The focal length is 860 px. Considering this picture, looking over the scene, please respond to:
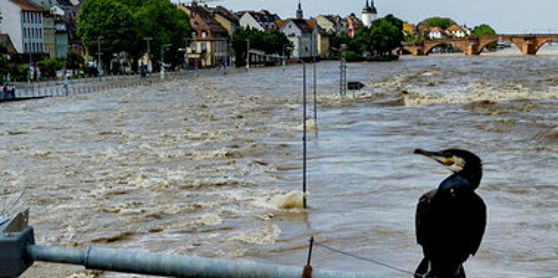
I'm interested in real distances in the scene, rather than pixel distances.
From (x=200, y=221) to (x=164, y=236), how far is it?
1.89m

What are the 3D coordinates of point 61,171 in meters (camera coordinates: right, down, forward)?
(-9.30, 1.39, 36.60)

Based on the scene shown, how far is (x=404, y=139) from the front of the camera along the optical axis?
150 ft

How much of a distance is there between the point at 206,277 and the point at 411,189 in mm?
26046

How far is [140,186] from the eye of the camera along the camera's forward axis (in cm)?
3169

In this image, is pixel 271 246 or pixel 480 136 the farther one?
pixel 480 136

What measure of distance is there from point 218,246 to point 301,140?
80.7 feet

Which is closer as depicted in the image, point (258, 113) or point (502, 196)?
point (502, 196)

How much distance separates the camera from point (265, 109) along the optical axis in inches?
2733

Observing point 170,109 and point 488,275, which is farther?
point 170,109

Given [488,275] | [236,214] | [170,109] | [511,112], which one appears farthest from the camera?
[170,109]

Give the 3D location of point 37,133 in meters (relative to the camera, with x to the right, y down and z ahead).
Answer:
(-15.08, -0.35, 53.66)

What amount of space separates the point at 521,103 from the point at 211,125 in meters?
25.4

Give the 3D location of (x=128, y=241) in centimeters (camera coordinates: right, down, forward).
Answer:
(-386, 265, 2194)

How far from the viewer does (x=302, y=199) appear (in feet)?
86.2

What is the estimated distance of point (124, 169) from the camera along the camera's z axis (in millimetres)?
36290

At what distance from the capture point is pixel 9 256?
135 inches

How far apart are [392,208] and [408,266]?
736 centimetres

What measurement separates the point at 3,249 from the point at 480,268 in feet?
53.3

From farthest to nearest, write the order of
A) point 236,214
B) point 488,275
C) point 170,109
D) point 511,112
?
point 170,109 > point 511,112 > point 236,214 > point 488,275

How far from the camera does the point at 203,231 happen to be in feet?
75.3

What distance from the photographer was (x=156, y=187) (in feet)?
102

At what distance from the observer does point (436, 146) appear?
42.8 meters
